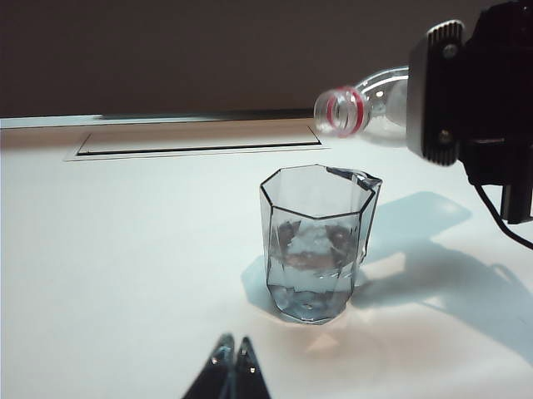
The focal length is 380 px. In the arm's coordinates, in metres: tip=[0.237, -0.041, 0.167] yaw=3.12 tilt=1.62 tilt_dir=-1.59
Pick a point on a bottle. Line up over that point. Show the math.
Bottle: pixel (371, 108)
Spot straight below the gripper: below the picture
Gap right in the picture: about 0.079 m
Gap up in the picture: about 0.207 m
Picture right, in the arm's axes = (cos(yaw), sin(yaw)) = (cos(3.12), sin(3.12)) = (-1.000, 0.022)
Picture up, in the arm's axes = (-sin(yaw), cos(yaw)) = (-0.022, -1.000)
Move = gap right * picture right + gap up * picture up = 0.079 * (-1.000, 0.022) + 0.207 * (-0.022, -1.000) = (-0.084, -0.205) m
New position = tip + move = (0.237, -0.041) + (-0.084, -0.205) = (0.153, -0.246) m
Distance to move = sqrt((-0.084)^2 + (-0.205)^2) = 0.222 m
Lined up already (within 0.02 m)? 0.222 >= 0.02, so no
